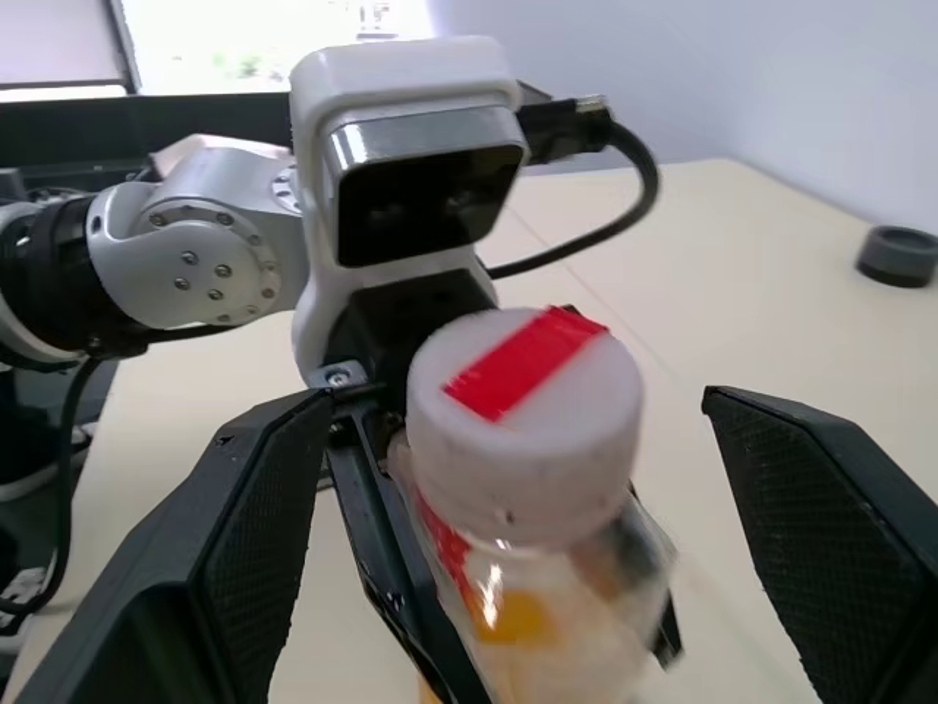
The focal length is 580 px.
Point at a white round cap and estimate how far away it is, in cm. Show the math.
Location: (535, 477)
Opposite edges: (408, 416), (638, 437)
Size in pixels = sqrt((638 - 408)^2 + (437 - 416)^2) = 231 px
Real size ≈ 3.5 cm
Depth = focal length * real size / size in pixels = 580 * 3.5 / 231 = 8.8 cm
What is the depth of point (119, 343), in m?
0.219
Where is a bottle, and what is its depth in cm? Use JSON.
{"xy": [509, 462], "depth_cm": 7.9}
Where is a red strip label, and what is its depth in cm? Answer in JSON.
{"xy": [500, 380], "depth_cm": 8.8}
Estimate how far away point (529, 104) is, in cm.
12.8
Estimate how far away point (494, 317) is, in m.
0.102
